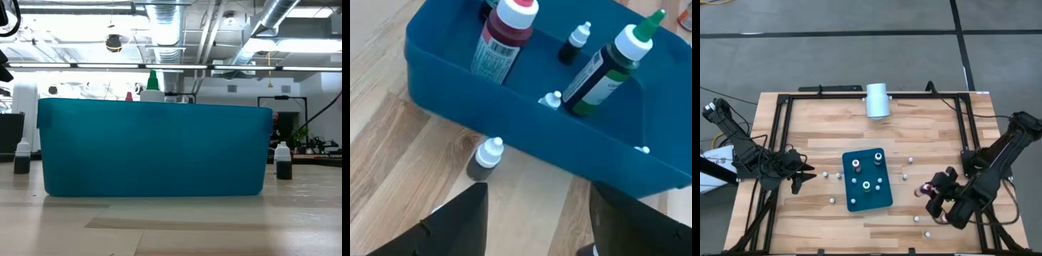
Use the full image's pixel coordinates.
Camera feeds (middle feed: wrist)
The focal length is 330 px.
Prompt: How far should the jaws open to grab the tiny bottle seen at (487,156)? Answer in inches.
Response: 0.7 in

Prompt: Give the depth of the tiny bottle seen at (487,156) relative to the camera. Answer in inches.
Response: 9.3 in

